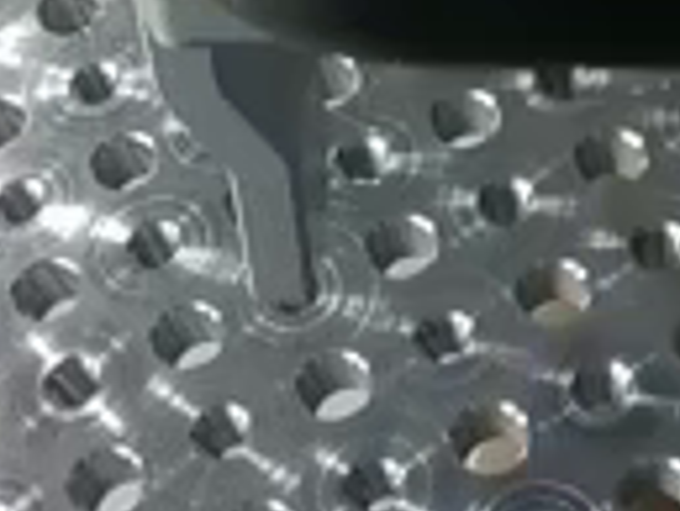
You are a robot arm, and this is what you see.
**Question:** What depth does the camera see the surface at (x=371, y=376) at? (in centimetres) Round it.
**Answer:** 19

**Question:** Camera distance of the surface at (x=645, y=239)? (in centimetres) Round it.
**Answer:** 19

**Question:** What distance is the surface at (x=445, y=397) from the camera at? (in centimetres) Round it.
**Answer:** 19

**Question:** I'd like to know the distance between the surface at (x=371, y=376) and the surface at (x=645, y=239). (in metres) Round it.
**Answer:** 0.04

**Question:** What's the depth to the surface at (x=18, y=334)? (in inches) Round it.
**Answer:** 8

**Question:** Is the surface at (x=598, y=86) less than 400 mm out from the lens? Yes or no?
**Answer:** Yes

